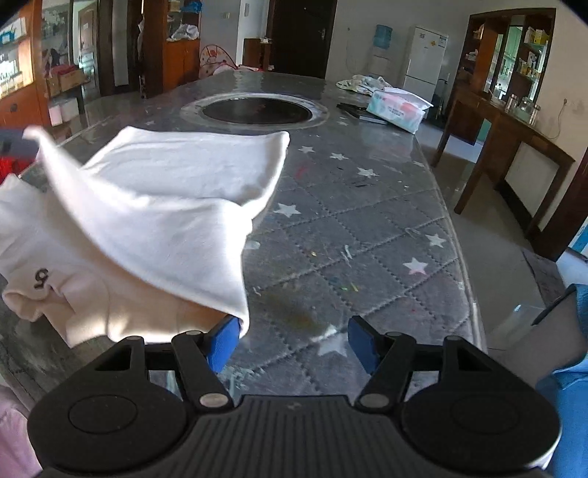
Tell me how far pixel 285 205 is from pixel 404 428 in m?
0.245

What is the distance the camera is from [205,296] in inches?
5.82

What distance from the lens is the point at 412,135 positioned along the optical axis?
0.525m

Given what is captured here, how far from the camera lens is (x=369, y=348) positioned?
96 mm

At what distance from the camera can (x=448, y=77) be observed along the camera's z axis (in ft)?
9.985

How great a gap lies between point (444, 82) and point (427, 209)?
4336mm

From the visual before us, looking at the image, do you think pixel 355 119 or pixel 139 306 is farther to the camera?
pixel 355 119

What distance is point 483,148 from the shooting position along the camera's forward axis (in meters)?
1.334

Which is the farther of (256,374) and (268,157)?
(268,157)

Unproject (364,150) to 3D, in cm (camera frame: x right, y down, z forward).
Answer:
(11.4, -16.8, 40.9)

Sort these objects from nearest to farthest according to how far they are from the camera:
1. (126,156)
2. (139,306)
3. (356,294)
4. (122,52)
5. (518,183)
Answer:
(139,306) < (356,294) < (126,156) < (518,183) < (122,52)

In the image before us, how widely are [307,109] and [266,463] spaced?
63.9cm

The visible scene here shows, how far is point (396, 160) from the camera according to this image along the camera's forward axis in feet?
1.312

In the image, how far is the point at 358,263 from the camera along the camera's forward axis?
0.749ft

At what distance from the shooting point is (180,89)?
26.23 inches

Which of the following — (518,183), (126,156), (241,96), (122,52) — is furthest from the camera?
(122,52)

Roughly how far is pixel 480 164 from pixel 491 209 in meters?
0.608

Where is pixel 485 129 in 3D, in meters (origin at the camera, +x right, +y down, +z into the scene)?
(2.835, -1.849, 2.983)

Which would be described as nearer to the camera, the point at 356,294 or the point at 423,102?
the point at 356,294

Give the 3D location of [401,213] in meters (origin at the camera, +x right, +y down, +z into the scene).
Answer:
(0.123, -0.046, 0.291)

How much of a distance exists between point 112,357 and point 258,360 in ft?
0.339

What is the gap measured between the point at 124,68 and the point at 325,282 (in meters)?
5.045

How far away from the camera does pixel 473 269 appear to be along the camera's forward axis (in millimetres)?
1262
